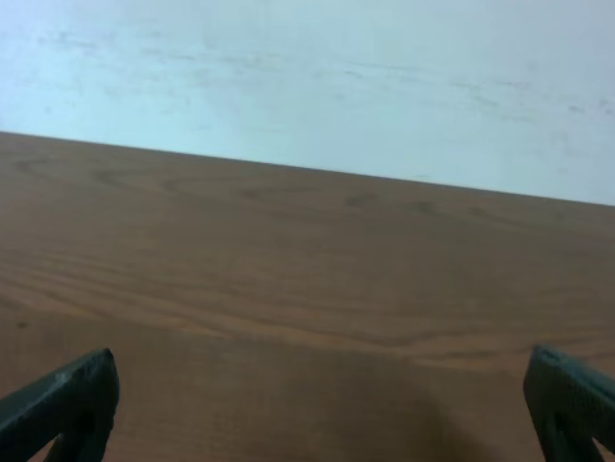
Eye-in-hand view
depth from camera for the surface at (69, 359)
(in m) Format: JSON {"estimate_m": 0.298}
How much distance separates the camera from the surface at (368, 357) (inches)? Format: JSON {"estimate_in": 12.6}
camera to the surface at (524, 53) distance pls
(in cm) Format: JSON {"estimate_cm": 49.9}
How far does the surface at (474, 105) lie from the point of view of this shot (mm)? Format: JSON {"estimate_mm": 537}
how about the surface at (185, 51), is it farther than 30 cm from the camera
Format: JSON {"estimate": true}
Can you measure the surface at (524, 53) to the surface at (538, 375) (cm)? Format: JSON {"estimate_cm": 52.6}
